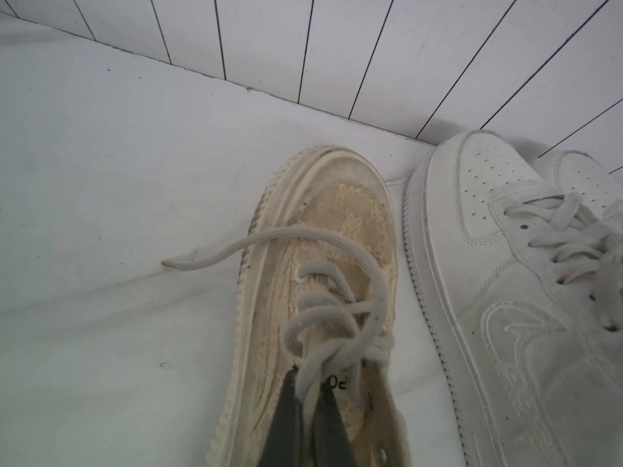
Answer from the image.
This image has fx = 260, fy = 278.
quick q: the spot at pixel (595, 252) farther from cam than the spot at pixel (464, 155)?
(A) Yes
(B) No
B
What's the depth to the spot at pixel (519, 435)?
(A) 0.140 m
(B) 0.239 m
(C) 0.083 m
A
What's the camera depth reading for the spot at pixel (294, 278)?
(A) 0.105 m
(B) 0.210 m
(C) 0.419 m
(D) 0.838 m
A
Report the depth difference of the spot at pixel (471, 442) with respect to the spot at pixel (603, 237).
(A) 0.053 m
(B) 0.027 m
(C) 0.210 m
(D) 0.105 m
B
